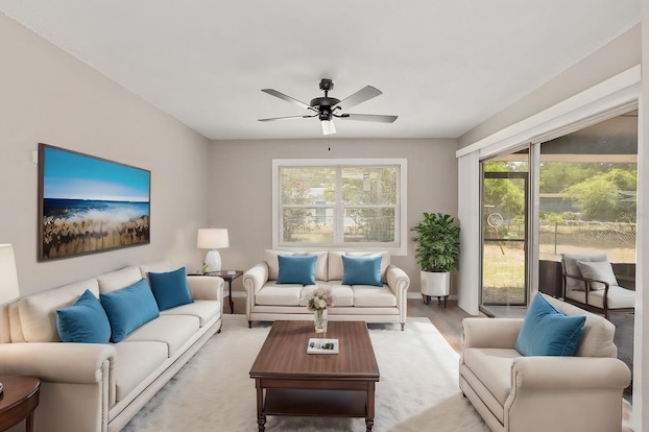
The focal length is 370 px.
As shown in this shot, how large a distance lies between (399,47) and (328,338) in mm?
2397

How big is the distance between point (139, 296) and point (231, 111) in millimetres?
2398

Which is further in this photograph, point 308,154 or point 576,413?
point 308,154

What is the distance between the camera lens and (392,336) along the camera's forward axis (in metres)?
4.25

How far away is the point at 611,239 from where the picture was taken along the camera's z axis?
2.83m

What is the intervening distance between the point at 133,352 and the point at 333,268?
3.07 metres

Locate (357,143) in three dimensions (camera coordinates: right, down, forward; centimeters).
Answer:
(54, -120, 608)

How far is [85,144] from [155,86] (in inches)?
35.9

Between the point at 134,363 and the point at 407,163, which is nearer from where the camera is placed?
the point at 134,363

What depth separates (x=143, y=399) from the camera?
8.30ft

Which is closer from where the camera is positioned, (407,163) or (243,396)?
(243,396)

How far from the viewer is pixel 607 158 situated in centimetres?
285

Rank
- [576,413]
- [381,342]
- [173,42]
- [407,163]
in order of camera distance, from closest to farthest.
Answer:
[576,413], [173,42], [381,342], [407,163]

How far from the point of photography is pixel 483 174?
5.16 m

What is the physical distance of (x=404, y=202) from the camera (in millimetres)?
6027

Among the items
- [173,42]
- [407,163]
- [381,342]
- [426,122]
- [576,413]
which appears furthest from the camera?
[407,163]

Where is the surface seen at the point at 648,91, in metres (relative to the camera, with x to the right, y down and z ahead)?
(1.92, -0.74, 2.19)

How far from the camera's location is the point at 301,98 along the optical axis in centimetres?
398

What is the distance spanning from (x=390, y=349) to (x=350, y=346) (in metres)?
1.10

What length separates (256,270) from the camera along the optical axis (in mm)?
4746

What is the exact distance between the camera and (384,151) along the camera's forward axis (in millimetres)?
6066

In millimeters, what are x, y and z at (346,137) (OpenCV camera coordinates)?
(364, -1282, 5978)

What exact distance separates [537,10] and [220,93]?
2851 millimetres
